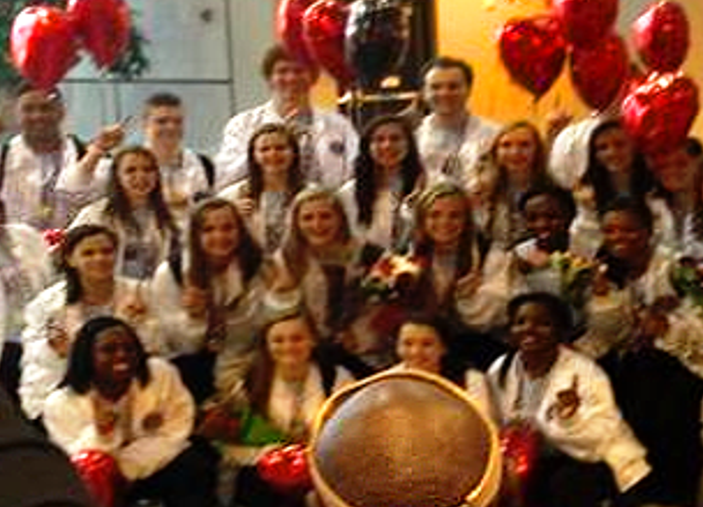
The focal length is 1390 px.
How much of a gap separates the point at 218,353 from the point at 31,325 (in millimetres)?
669

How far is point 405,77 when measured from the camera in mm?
11535

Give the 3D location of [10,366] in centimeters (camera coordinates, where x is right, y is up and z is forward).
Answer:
(-131, -44, 532)

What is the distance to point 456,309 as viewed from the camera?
4.81 metres

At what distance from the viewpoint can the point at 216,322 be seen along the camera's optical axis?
16.0 ft

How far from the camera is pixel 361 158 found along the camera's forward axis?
18.3 feet

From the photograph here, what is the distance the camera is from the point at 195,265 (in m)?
4.88

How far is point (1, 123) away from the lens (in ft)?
21.1

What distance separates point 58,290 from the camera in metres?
4.91

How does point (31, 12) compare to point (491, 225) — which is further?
point (31, 12)

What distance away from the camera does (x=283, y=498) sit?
4532 mm

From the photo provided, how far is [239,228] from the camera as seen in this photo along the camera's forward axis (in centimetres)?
491

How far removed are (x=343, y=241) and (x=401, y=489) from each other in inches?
143

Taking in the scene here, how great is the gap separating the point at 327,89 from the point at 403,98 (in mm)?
2752

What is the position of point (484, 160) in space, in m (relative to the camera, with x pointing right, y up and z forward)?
(0.51, 0.35, 5.39)

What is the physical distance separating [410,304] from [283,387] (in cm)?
53

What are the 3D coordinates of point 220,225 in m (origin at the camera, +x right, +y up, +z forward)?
(-0.46, 0.09, 4.85)

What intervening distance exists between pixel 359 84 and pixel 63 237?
6.53 ft

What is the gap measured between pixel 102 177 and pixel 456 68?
1.60 meters
